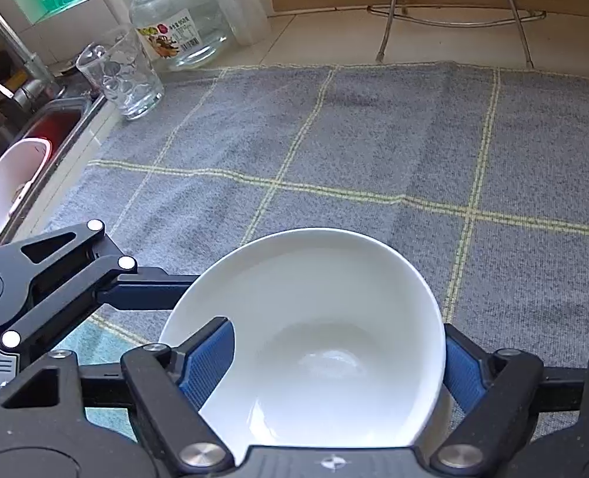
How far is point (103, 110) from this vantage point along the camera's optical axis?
1.820ft

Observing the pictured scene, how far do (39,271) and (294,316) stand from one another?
10.7cm

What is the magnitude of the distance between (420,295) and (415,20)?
1.266 ft

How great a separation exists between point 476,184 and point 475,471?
263 mm

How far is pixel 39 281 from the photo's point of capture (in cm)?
16.0

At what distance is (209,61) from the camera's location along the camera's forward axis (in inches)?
20.31

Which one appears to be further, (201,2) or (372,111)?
(201,2)

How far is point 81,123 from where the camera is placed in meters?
0.541

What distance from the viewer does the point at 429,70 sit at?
361mm

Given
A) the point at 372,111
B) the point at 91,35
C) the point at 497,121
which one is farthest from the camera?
the point at 91,35

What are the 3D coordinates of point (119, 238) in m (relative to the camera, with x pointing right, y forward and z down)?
(-0.160, 0.377, 0.001)

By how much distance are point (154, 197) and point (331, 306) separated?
28.4 cm

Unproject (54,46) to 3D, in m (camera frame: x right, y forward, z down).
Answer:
(-0.515, 0.764, -0.398)

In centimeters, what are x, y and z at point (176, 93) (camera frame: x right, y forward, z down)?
(-14.3, 49.3, -17.3)

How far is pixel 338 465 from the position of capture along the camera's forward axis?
5.2 centimetres

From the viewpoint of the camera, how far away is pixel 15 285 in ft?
0.493

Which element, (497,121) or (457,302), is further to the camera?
(497,121)

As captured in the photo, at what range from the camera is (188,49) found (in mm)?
499

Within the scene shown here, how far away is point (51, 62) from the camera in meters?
0.815

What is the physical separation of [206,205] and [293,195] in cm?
7.5

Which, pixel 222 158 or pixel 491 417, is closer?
pixel 491 417

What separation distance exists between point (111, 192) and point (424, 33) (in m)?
0.359

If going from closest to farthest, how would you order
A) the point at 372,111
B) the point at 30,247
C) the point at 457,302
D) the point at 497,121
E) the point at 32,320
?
1. the point at 32,320
2. the point at 30,247
3. the point at 457,302
4. the point at 497,121
5. the point at 372,111
